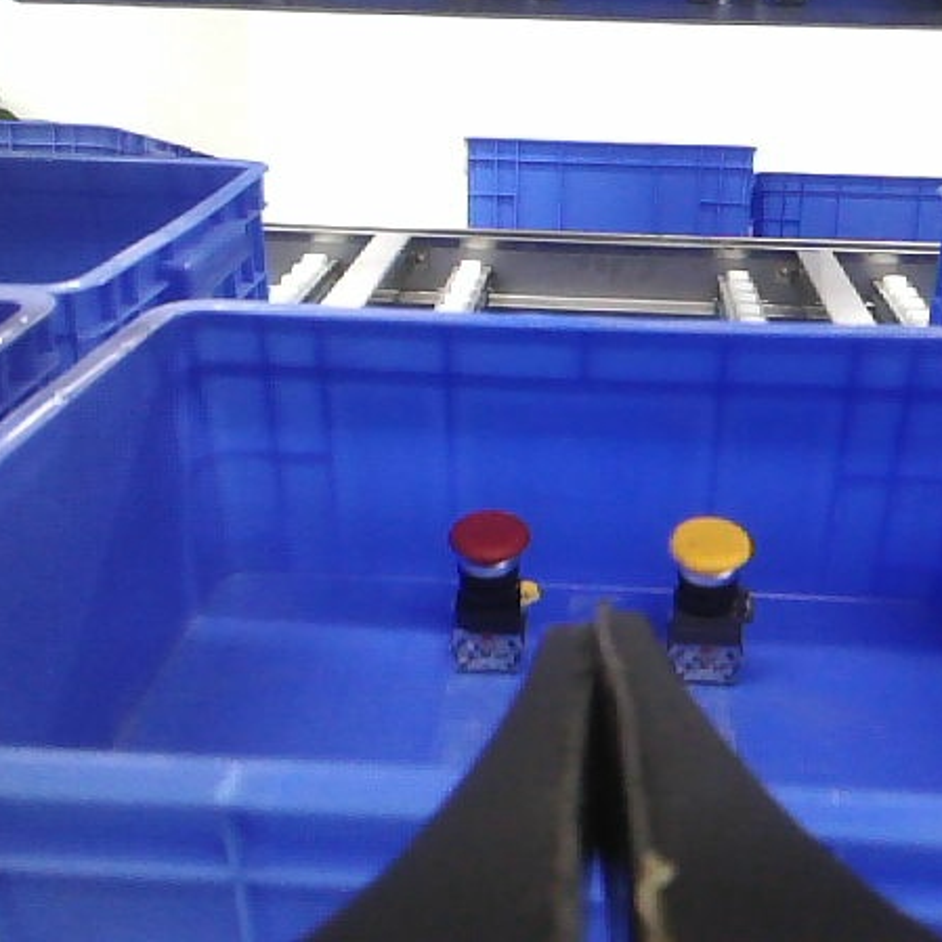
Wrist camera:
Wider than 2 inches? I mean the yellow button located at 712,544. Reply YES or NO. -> NO
